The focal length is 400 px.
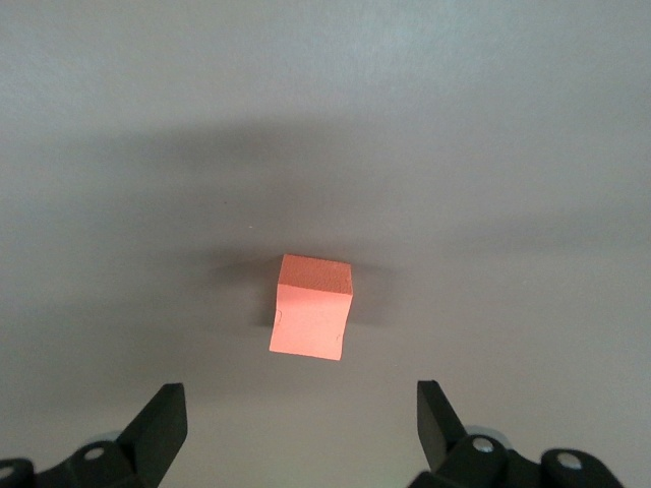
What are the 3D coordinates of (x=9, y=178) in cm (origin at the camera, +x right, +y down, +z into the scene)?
(-26.9, -5.7, 32.9)

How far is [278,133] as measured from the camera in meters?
0.31

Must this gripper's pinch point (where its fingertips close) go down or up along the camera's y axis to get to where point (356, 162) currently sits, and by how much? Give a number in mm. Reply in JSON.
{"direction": "up", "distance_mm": 128}

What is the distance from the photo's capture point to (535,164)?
319mm

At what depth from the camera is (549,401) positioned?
0.41 metres

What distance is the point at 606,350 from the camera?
1.271 feet

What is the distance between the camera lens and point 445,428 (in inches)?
4.53

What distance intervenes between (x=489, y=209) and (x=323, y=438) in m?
0.30

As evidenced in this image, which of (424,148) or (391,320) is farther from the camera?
(391,320)

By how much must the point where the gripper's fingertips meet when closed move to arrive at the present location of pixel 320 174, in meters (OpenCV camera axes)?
(0.005, -0.118, 0.161)

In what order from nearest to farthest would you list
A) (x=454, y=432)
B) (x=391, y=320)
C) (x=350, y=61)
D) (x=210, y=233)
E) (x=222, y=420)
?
(x=454, y=432) < (x=350, y=61) < (x=210, y=233) < (x=391, y=320) < (x=222, y=420)

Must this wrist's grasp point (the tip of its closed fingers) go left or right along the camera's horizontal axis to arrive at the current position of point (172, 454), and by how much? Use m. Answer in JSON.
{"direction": "left", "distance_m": 0.044}

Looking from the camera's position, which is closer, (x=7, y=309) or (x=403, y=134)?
(x=403, y=134)

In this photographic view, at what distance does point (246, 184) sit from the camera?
329 mm

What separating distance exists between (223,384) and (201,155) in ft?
0.78

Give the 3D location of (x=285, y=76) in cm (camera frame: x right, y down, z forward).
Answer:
(-3.2, -12.8, 29.7)

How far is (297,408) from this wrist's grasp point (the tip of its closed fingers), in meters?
0.28

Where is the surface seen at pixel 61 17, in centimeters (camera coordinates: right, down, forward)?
(-19.4, -16.6, 28.4)

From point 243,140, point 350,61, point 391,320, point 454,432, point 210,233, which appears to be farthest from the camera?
point 391,320

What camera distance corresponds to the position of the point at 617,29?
0.925 feet

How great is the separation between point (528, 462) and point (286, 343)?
0.23 meters

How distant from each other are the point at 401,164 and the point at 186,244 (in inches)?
7.83

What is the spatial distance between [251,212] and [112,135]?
4.98 inches

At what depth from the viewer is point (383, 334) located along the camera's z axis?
384 millimetres

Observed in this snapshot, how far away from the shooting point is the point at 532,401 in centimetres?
41.3

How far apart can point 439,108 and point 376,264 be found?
141mm

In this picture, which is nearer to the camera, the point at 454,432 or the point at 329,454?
the point at 454,432
